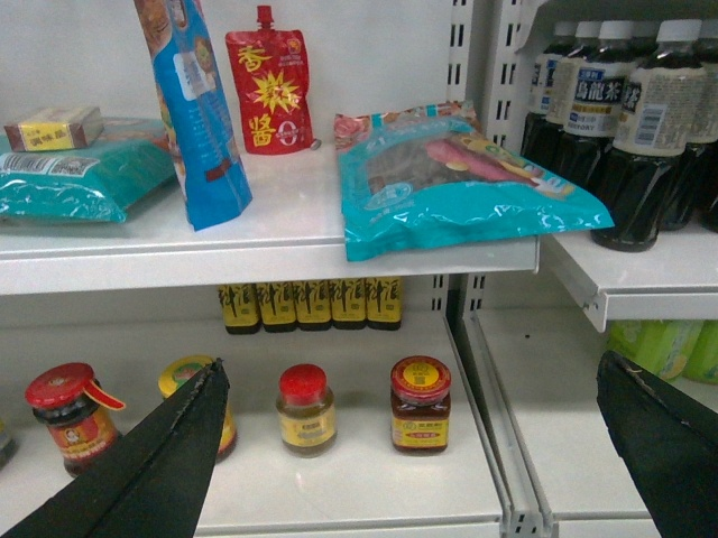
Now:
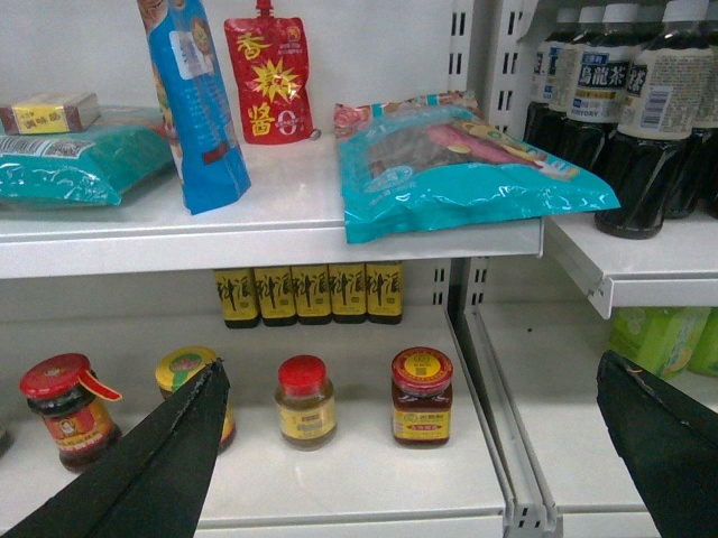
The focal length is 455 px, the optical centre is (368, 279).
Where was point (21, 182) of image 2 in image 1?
[28, 199]
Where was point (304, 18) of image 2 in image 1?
[304, 30]
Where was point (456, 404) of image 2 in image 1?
[454, 411]
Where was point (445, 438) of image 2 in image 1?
[444, 446]
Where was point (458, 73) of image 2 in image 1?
[456, 83]
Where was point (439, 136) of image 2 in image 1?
[437, 152]
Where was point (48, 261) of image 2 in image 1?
[55, 277]
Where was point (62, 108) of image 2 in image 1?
[67, 125]
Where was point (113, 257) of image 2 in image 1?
[118, 273]
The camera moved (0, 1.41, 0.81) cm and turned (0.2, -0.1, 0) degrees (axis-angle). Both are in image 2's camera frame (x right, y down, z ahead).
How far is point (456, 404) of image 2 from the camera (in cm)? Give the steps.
In image 1: (454, 411)
Lens distortion: small
Without the rotation = (454, 411) rotated by (-0.2, 0.1, 0) degrees = (455, 413)
Parallax in y = 413 − 404 = 9 px, too small to triangulate
Depth ≈ 60.9 cm
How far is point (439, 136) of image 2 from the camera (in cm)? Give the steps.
In image 1: (437, 152)
Lens distortion: small
Without the rotation = (437, 152) rotated by (-0.2, 0.1, 0) degrees = (438, 154)
Parallax in y = 154 − 136 = 18 px
Pixels from centre = 154 − 279 = -125 px
Depth = (focal length × move down − pixels from centre × move ahead) ÷ parallax = (455 × 1.41 − (-125) × 0.81) ÷ 18 = (641.55 − (-101.25)) ÷ 18 = 742.8 ÷ 18 = 41.3 cm
